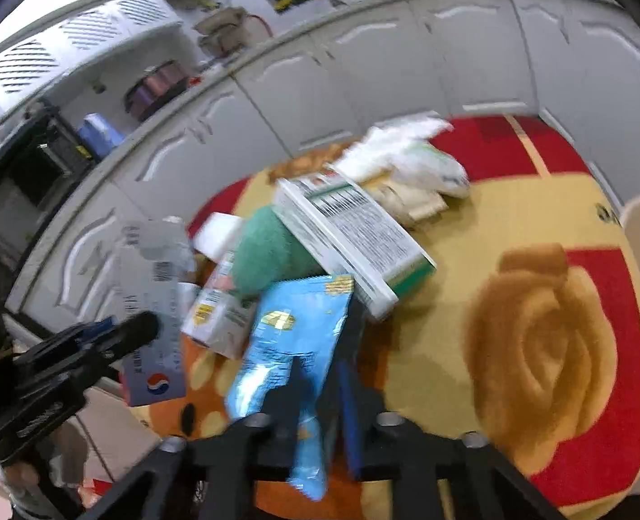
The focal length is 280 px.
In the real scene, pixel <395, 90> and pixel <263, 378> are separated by 132.0cm, point to point.
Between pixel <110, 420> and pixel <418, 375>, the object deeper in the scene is pixel <110, 420>.
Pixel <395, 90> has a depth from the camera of 107.6cm.
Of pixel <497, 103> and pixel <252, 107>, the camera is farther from pixel <252, 107>.
